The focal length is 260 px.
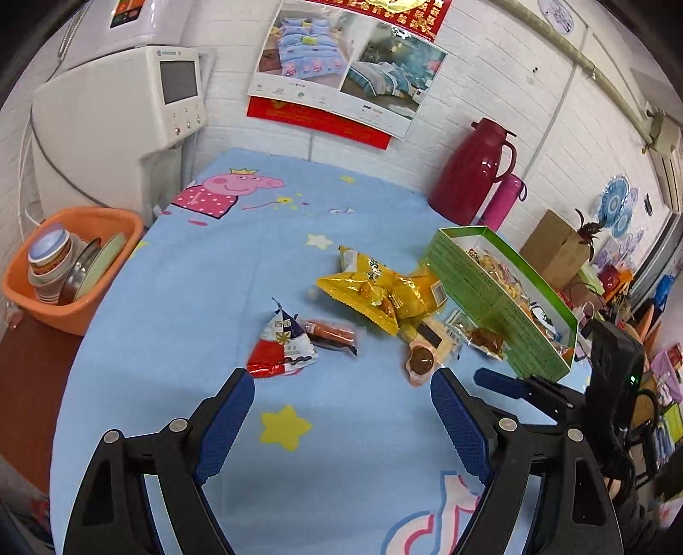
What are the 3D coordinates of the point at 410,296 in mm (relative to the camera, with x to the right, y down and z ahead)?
(67, -4, 257)

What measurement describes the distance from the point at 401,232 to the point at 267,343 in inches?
13.94

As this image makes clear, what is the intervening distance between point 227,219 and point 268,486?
330 millimetres

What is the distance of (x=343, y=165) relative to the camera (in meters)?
0.63

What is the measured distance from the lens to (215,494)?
0.419ft

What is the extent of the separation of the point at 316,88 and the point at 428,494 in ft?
2.36

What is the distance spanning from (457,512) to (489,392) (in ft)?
0.49

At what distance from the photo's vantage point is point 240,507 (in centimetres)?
12.7

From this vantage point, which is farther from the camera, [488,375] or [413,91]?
[413,91]

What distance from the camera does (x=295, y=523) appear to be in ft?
0.43

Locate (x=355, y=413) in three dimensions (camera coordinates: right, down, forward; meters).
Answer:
(0.011, 0.095, 0.206)

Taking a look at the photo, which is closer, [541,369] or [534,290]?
[541,369]

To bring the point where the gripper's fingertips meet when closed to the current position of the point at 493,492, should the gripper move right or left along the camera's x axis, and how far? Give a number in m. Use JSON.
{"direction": "right", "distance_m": 0.038}

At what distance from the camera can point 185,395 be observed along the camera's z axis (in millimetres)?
169

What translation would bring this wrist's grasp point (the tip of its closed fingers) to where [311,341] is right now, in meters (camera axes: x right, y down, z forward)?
(-0.028, 0.003, 0.108)

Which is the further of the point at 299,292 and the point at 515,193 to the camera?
the point at 515,193

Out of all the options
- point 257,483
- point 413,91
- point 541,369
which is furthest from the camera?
point 413,91

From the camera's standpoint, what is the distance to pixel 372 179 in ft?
2.09

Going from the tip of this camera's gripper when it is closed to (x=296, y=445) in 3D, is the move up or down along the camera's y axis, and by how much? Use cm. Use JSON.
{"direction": "down", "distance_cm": 7.4}

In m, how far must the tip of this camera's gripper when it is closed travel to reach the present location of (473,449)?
0.08

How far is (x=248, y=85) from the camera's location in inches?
17.09

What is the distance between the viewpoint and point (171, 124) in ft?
1.07

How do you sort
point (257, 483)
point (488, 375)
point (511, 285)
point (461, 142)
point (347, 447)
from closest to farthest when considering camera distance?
point (257, 483) < point (347, 447) < point (488, 375) < point (511, 285) < point (461, 142)

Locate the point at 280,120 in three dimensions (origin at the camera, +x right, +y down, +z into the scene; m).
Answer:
(-0.149, -0.435, 0.515)

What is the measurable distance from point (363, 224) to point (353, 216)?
0.090ft

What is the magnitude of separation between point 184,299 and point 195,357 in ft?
0.22

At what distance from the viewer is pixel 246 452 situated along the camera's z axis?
0.519 ft
